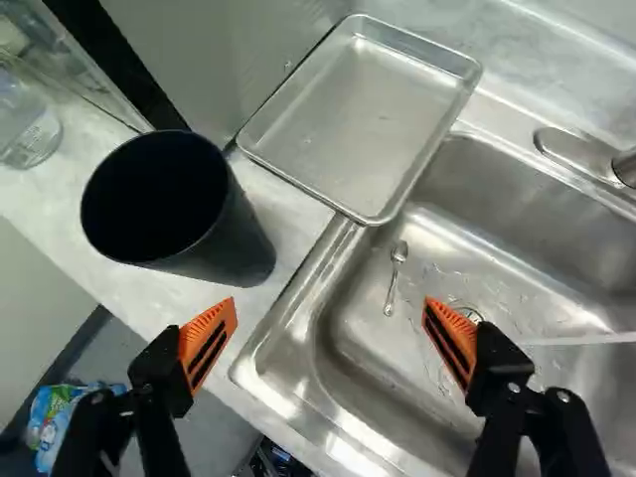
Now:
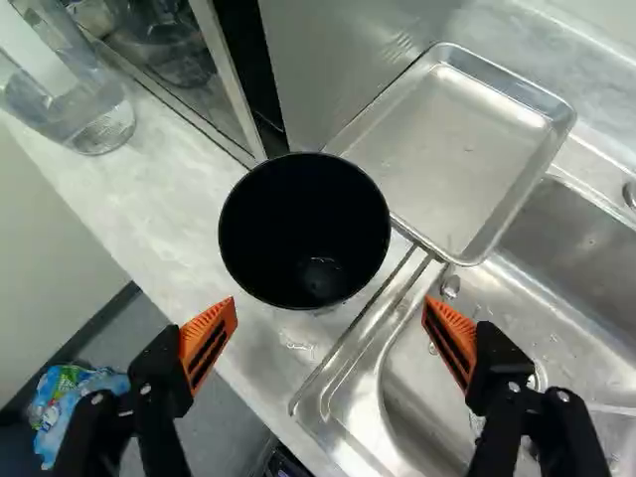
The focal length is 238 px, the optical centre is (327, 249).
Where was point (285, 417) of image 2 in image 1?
[226, 383]
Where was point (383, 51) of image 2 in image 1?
[277, 29]
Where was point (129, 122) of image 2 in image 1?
[56, 131]
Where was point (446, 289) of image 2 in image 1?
[395, 255]
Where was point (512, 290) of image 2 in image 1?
[457, 248]
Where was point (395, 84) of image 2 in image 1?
[308, 62]
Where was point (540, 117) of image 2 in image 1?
[451, 77]
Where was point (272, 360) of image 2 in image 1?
hidden
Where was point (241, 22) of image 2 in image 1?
[89, 23]
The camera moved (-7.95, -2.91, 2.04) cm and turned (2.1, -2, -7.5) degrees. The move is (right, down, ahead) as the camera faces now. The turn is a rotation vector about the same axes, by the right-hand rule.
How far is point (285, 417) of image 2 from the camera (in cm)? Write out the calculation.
Match in image 1: (226, 383)
Lens distortion: small
Corrected for the turn = (226, 383) rotated by (-2.1, 2, 7.5) degrees = (217, 379)
Parallax in x = 217 - 285 = -68 px
Pixels from centre = 217 - 327 = -110 px
Depth = (focal length * move right - pixels from centre * move ahead) / parallax = (238 * (-7.95) - (-110) * 2.04) / (-68) = (-1892.1 - (-224.4)) / (-68) = -1667.7 / (-68) = 24.5 cm
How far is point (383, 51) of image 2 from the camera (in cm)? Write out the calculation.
Match in image 1: (277, 29)
Lens distortion: small
Corrected for the turn = (277, 29) rotated by (-2.1, 2, 7.5) degrees = (314, 42)
Parallax in x = 314 - 383 = -69 px
Pixels from centre = 314 - 327 = -13 px
Depth = (focal length * move right - pixels from centre * move ahead) / parallax = (238 * (-7.95) - (-13) * 2.04) / (-69) = (-1892.1 - (-26.52)) / (-69) = -1865.58 / (-69) = 27.0 cm
